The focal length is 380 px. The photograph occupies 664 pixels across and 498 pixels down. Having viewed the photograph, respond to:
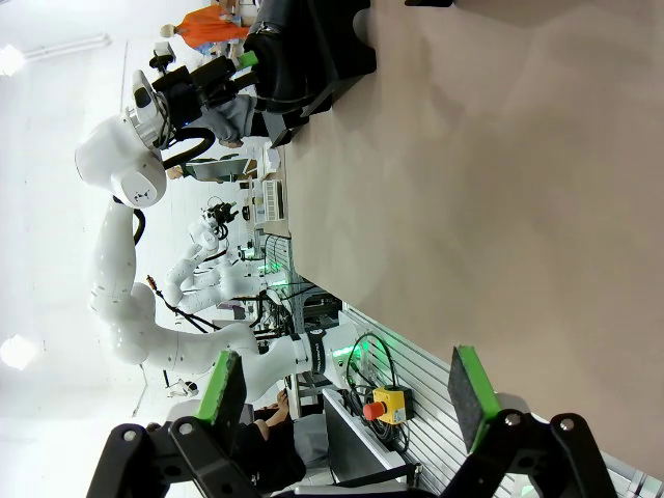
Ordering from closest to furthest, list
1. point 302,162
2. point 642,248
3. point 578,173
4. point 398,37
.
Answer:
point 642,248 < point 578,173 < point 398,37 < point 302,162

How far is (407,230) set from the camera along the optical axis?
478mm

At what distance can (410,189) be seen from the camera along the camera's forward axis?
1.515ft

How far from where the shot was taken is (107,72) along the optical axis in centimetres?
457.5

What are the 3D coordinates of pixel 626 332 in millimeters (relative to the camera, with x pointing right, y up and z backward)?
(191, -50, -189)

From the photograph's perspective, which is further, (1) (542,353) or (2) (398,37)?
(2) (398,37)

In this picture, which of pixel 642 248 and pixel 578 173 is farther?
pixel 578 173

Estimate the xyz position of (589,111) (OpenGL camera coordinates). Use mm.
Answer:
(175, 99, -200)

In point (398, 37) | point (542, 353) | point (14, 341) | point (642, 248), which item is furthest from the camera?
point (14, 341)

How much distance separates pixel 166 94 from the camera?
1.665 ft

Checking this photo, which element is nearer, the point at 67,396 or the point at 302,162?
the point at 302,162

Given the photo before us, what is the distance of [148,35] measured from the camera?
478.4cm

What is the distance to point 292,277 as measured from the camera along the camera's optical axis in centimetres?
209.5

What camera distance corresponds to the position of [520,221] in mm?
285

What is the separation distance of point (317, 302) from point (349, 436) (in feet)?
4.284

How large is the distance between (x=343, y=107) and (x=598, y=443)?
63.4 cm

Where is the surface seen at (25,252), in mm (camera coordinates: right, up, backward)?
(-4581, 56, -4276)

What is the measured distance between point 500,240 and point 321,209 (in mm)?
581

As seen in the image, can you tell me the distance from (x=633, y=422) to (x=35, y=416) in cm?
663.7

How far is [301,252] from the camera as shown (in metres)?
1.092

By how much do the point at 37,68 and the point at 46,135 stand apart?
4.201 ft

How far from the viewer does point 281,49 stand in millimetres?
508

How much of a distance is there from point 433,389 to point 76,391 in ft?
19.582
